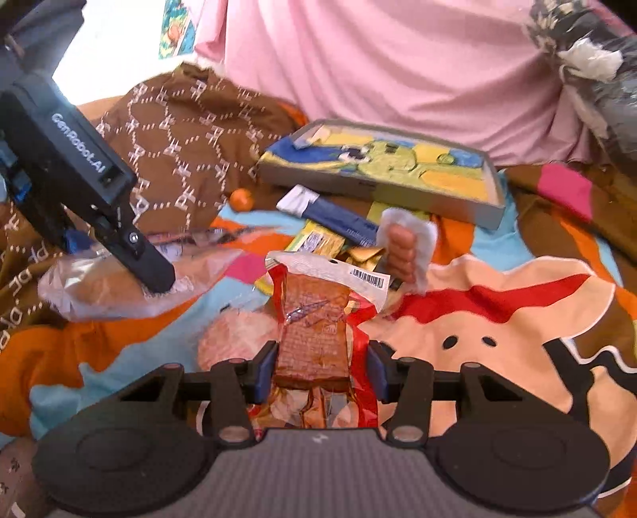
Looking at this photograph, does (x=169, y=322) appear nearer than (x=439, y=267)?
Yes

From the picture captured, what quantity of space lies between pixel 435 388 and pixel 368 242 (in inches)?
10.23

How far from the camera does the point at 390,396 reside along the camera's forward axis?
0.295ft

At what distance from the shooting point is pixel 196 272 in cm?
16.7

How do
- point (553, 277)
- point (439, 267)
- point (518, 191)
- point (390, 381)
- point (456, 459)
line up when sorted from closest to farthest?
point (456, 459) < point (390, 381) < point (553, 277) < point (439, 267) < point (518, 191)

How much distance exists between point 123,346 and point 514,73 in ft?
2.461

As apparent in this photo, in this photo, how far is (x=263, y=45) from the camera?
20.27 inches

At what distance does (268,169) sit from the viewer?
407mm

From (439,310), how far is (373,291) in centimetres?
13.8

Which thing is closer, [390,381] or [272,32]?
[390,381]

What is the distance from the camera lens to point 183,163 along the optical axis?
0.396m

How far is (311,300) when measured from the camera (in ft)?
0.477

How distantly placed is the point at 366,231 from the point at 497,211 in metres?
0.171

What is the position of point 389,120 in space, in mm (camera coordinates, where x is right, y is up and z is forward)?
(139, 320, 535)

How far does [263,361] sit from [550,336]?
0.732 ft

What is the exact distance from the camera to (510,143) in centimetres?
46.1

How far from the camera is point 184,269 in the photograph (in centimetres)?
16.2

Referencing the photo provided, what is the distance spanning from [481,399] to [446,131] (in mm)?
587

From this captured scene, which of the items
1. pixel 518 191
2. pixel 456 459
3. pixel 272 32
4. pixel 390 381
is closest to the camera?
pixel 456 459

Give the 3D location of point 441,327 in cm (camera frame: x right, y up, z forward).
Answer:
(10.6, -4.5, 24.4)

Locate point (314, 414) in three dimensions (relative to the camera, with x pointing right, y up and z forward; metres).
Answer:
(-0.003, -0.056, 0.111)

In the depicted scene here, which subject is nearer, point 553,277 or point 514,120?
point 553,277

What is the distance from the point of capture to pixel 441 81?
0.458 meters
